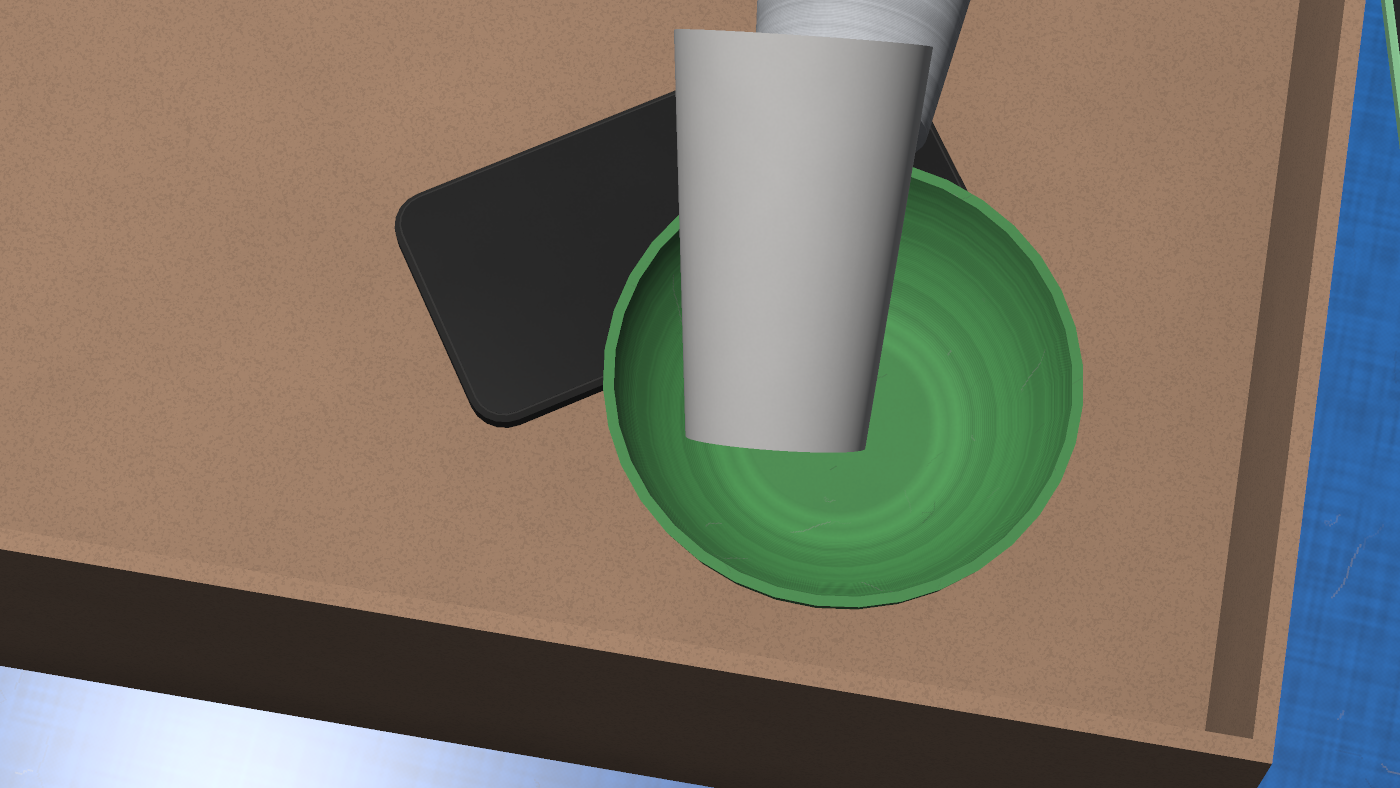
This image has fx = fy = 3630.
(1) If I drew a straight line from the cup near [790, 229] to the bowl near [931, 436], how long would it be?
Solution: approximately 110 millimetres
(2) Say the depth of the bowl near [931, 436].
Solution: approximately 1033 millimetres
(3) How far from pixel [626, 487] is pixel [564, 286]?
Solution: approximately 62 millimetres
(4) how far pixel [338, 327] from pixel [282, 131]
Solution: approximately 65 millimetres
